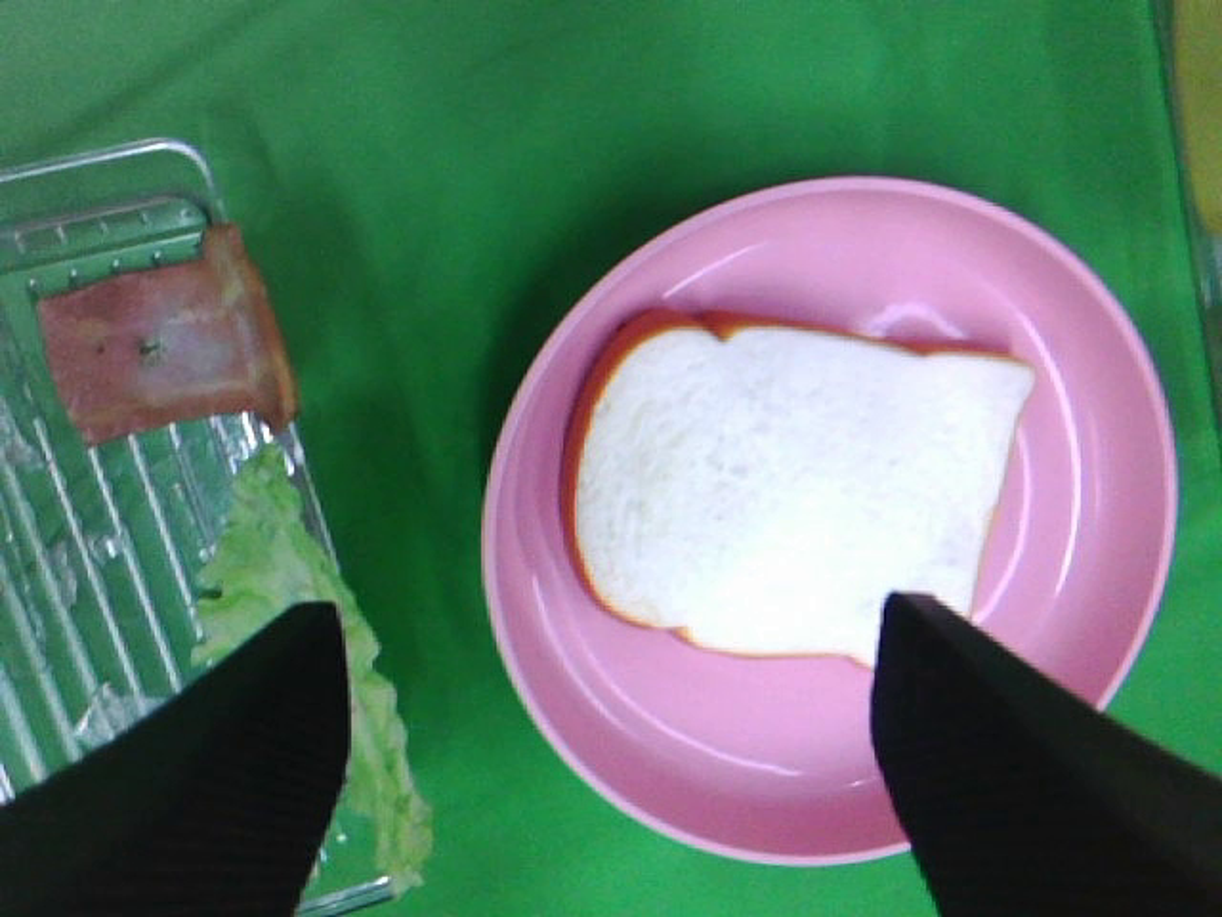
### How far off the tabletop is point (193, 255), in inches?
0.0 inches.

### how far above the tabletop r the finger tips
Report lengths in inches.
6.6 inches.

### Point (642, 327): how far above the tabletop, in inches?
0.8 inches.

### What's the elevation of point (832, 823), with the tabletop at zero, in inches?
0.9 inches.

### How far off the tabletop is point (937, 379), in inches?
1.0 inches.

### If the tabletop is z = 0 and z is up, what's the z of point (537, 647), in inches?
0.8 inches.

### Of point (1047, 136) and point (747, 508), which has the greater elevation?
Point (747, 508).

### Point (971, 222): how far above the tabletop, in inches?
1.2 inches.

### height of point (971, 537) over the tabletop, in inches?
1.1 inches.

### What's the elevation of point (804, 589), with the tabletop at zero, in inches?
1.1 inches.

